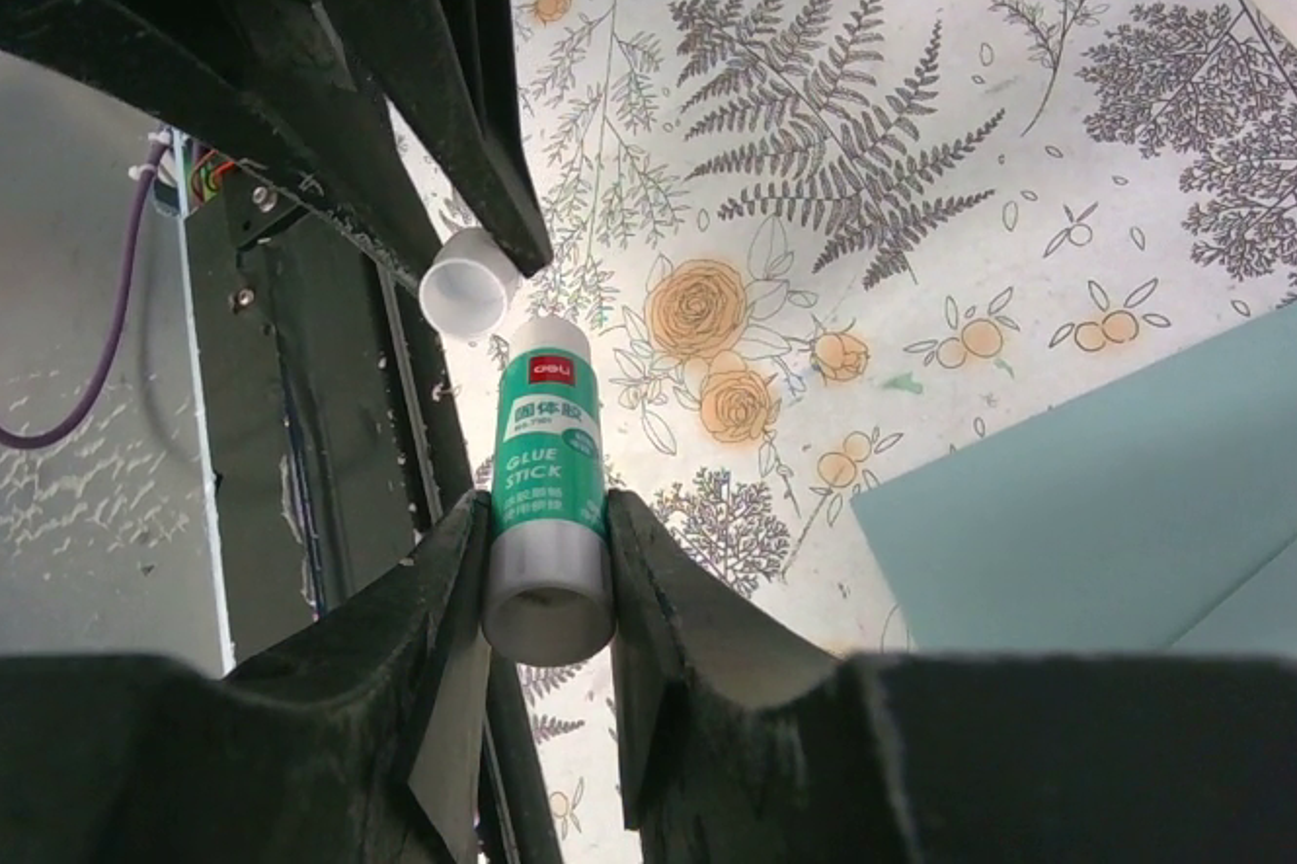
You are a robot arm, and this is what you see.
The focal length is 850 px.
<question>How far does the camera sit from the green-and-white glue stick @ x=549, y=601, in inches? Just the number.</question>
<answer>4.7</answer>
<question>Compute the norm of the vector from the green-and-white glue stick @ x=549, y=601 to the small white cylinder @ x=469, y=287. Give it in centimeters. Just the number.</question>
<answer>9.1</answer>
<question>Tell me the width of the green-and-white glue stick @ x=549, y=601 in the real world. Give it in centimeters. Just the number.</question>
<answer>1.8</answer>
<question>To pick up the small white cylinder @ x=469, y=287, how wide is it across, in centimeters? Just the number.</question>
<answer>2.0</answer>
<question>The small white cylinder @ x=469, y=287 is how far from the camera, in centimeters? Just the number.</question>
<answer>18.9</answer>
